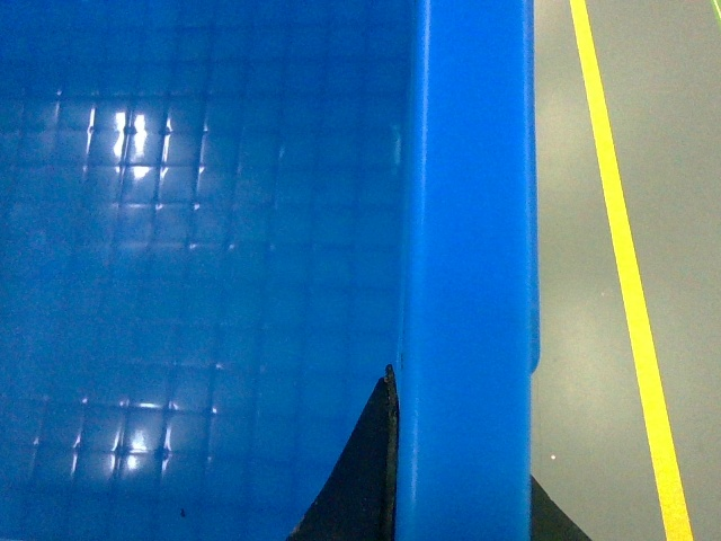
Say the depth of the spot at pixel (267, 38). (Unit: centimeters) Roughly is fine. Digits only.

24

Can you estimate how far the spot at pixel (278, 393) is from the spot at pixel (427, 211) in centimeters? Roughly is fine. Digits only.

17

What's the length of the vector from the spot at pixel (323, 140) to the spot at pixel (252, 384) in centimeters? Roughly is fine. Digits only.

13

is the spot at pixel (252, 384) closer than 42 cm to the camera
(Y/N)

Y.

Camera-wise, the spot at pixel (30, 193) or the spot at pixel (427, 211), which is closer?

spot at pixel (427, 211)

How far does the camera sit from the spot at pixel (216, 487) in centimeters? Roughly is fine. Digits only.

21

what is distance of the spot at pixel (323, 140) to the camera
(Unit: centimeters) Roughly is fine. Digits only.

23

